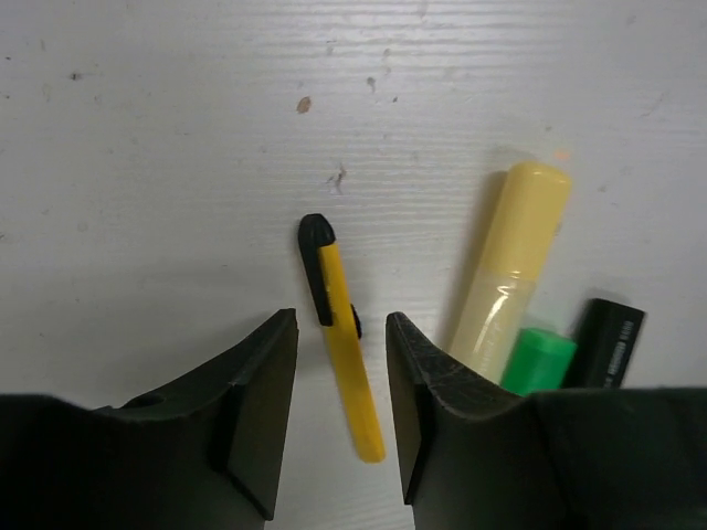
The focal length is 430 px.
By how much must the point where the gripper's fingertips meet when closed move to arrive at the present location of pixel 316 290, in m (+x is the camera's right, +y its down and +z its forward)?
(-0.009, -0.009, 0.006)

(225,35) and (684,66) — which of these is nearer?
(225,35)

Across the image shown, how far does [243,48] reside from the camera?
139 millimetres

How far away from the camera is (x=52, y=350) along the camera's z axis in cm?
14.7

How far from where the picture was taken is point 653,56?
0.550ft

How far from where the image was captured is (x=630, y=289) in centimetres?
18.9

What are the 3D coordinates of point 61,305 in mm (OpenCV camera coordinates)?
(-100, 12, 145)

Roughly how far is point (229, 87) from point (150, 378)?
0.346 feet

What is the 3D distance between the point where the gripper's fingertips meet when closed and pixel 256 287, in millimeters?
33

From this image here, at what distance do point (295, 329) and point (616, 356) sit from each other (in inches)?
5.34

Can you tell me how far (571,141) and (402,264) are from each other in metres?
0.082

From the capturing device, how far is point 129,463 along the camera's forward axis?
48 mm

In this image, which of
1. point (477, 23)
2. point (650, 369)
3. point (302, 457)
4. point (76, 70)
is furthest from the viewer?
point (650, 369)

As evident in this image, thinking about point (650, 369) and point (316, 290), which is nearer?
point (316, 290)

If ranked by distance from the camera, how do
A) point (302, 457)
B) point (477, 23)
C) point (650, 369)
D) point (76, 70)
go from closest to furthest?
point (76, 70) < point (477, 23) < point (302, 457) < point (650, 369)

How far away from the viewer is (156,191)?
0.143 meters

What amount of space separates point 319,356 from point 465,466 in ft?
0.381

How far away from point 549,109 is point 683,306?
11.4cm

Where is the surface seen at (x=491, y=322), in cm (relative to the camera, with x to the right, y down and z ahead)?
(5.1, 2.0, 16.5)

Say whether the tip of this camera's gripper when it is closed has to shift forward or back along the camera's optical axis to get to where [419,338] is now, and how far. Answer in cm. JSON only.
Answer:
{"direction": "back", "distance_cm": 3.7}

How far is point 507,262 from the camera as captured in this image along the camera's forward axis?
161 millimetres

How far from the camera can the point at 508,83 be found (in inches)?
6.24

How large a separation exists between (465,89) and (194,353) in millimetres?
137

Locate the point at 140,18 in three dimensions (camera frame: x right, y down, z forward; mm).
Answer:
(-67, -78, 132)

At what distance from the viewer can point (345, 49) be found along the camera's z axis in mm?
145

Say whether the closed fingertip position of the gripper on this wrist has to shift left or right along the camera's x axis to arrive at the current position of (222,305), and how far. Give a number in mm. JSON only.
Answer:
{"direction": "left", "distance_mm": 42}
